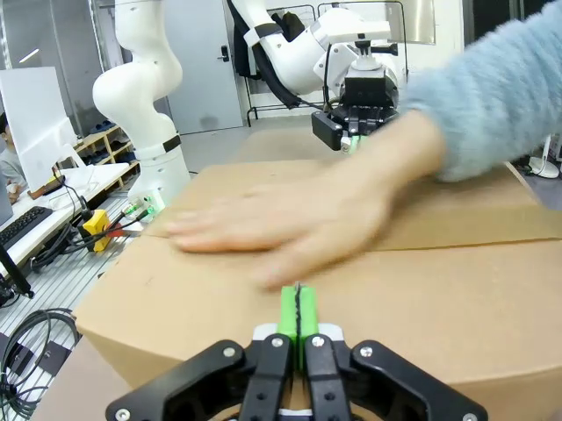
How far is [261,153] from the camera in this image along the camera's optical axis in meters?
0.665

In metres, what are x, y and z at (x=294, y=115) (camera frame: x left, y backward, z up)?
(-0.172, -4.105, 1.397)

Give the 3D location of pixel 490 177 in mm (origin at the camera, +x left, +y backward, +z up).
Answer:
(-208, -263, 40)

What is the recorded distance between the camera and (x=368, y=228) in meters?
0.194

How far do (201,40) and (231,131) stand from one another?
4.094ft

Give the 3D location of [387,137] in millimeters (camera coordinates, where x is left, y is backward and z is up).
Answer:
(-75, -210, 58)

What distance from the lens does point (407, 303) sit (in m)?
0.160

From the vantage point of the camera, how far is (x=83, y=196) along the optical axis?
2.765ft

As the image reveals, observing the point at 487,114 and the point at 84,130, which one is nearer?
the point at 487,114

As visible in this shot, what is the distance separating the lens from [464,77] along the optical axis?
0.193 metres

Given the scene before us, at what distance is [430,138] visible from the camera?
201 millimetres

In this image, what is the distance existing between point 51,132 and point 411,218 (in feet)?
3.543

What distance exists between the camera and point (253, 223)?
0.697 ft

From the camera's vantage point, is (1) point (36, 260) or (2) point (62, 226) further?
(2) point (62, 226)

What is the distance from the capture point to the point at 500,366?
4.45 inches

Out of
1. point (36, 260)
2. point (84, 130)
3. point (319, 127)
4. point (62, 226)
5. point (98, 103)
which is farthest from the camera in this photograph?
point (84, 130)

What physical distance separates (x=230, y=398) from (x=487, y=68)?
269 millimetres

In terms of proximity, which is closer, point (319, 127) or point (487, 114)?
point (487, 114)

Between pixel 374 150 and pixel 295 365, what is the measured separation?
0.154m

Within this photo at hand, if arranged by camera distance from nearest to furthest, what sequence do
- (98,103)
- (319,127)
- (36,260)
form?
(319,127), (98,103), (36,260)

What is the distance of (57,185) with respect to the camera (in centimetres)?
93.6

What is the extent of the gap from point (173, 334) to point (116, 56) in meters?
4.183

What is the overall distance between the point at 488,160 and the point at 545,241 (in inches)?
3.13
